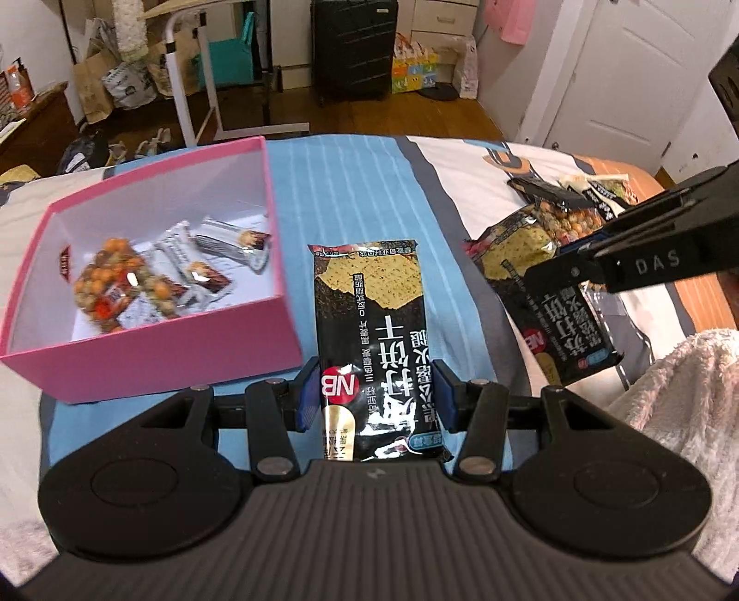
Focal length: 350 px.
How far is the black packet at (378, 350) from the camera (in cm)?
15.2
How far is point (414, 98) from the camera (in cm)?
153.7
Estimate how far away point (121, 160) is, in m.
1.080
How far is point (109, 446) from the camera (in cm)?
5.3
